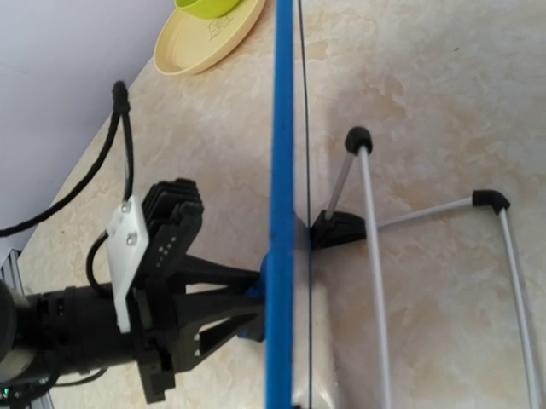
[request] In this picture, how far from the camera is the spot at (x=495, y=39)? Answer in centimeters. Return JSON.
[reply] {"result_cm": 30.9}
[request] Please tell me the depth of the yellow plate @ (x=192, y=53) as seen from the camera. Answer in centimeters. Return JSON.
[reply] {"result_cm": 57.9}
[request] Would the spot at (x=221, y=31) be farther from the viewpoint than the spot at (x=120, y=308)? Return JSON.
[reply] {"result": true}
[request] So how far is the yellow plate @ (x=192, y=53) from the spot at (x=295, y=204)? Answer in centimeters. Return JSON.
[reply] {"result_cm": 32.4}
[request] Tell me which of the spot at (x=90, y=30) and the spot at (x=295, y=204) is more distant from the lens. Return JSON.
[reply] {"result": "spot at (x=90, y=30)"}
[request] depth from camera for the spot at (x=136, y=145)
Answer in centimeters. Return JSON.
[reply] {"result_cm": 57.7}
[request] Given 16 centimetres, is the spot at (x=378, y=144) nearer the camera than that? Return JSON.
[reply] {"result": false}
